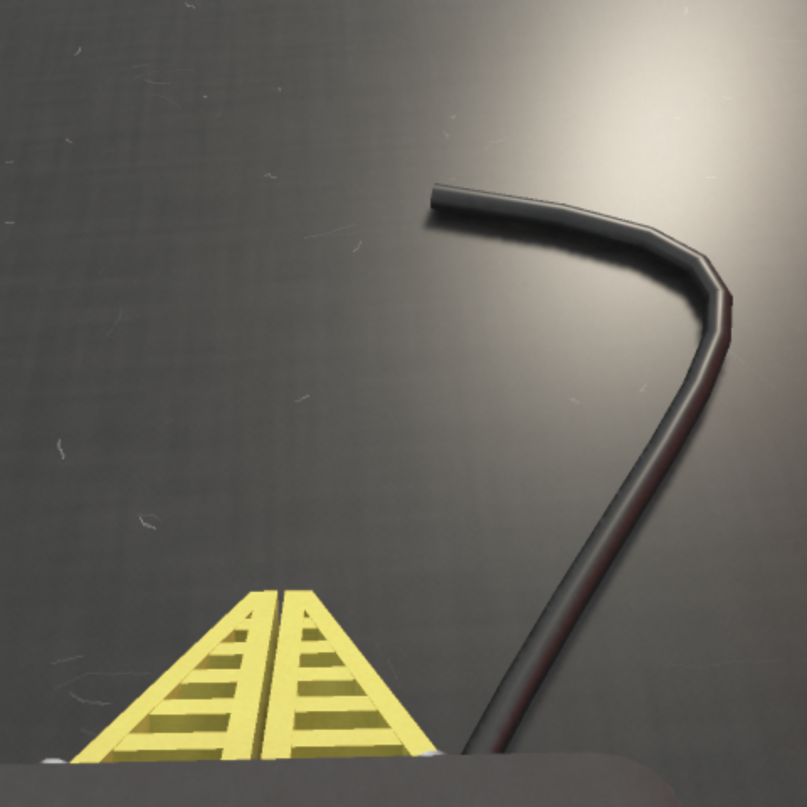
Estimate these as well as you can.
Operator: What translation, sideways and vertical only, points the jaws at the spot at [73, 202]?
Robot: left by 6.8 centimetres, up by 4.9 centimetres
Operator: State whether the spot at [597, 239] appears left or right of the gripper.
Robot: right
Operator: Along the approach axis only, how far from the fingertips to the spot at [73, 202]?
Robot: 16.5 centimetres
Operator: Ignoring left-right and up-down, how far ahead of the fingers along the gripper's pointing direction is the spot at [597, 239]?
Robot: 14.1 centimetres
